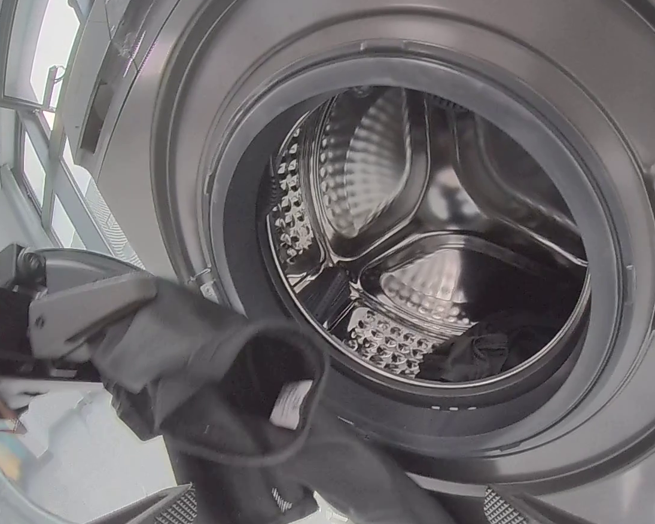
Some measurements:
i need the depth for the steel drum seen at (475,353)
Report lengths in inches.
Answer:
Looks like 12.8 inches.
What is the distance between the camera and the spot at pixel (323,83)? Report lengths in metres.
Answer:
Around 0.159 metres.
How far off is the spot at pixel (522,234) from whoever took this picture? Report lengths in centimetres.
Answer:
The spot at pixel (522,234) sits about 38.9 centimetres away.
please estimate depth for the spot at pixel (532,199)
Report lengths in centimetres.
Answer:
That's 37.1 centimetres.
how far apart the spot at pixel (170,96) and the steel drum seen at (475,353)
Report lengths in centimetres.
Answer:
About 38.9 centimetres.
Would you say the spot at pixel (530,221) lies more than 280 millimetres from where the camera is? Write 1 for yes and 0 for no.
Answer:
1
